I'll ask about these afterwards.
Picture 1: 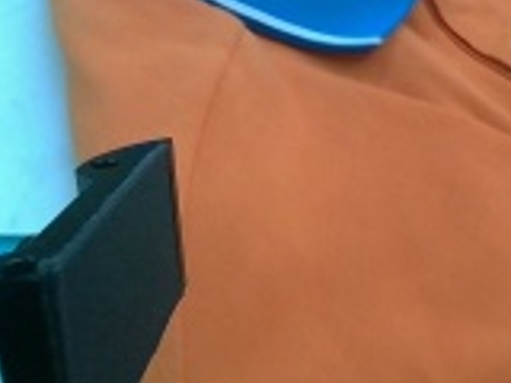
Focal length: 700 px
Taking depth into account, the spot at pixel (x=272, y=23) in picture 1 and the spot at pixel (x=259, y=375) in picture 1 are 117 mm apart.
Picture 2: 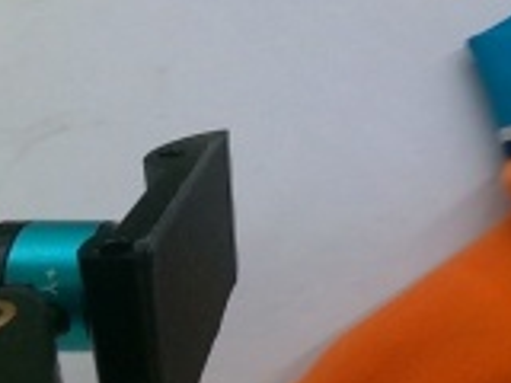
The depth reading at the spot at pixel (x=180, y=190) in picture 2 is 91 mm.
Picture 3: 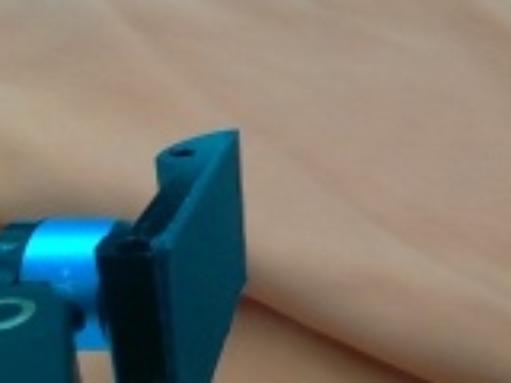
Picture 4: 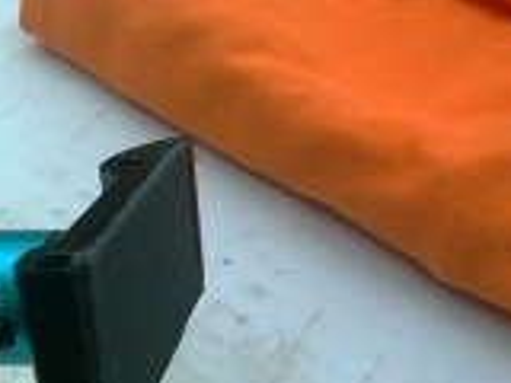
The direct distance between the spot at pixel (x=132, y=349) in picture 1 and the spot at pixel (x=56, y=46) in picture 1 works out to 170 mm.
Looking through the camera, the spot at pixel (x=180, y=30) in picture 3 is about 227 mm away.
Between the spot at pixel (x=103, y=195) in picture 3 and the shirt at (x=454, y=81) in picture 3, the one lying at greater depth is the shirt at (x=454, y=81) in picture 3.
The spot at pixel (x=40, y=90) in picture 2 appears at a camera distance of 214 mm.
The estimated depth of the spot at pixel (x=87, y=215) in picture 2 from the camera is 189 mm.
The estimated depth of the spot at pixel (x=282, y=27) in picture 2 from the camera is 222 mm.
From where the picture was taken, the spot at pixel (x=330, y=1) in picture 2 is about 227 mm away.
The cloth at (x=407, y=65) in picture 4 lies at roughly 255 mm from the camera.
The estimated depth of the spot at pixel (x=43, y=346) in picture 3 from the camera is 67 mm.
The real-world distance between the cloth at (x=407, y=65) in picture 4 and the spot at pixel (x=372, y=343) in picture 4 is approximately 108 mm.
